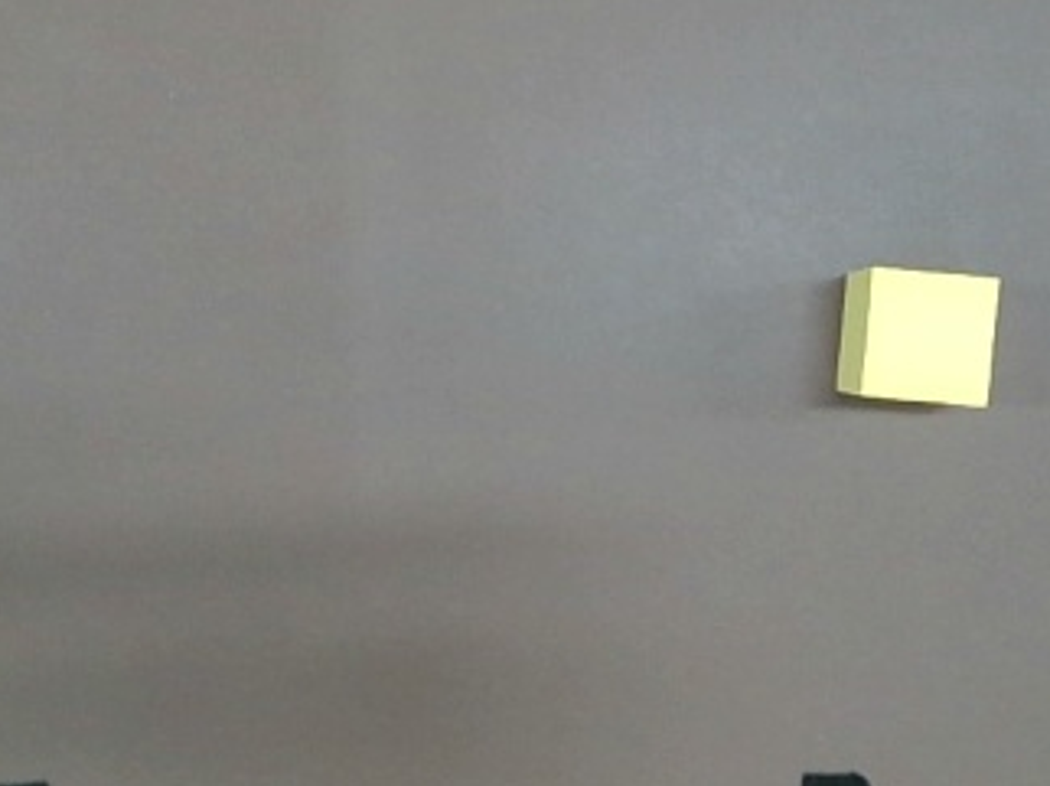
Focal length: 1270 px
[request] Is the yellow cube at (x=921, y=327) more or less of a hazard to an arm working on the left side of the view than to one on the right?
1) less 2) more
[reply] 1
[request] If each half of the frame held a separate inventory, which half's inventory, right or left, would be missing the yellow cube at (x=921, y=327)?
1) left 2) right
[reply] 1
